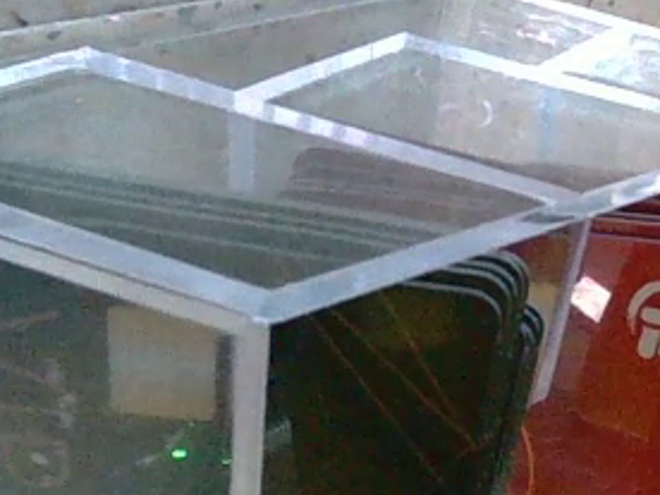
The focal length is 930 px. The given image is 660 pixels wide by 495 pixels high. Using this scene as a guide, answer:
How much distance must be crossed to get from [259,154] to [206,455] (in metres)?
0.026

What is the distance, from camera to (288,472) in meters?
0.091

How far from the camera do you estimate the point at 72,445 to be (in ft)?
0.283

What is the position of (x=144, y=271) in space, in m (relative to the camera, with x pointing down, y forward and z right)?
(0.002, 0.070, -0.013)

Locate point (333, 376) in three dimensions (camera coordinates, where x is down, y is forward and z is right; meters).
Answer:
(0.012, 0.087, 0.001)

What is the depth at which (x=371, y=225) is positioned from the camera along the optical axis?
0.077 meters

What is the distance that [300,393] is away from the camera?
88 mm

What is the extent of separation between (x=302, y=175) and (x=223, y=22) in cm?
3.5

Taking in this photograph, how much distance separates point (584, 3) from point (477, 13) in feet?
0.165

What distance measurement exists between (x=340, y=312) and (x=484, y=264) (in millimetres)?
14

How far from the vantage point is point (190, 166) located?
83 millimetres

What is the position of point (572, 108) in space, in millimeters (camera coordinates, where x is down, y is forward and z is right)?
(-16, 102, 27)

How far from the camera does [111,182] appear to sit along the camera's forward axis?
80 millimetres

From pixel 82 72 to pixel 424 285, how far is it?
4.1 cm

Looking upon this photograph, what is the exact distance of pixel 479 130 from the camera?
0.094 meters

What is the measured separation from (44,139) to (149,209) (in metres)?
0.015

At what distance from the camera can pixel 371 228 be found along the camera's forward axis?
3.00 inches

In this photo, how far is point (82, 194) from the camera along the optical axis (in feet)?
0.255
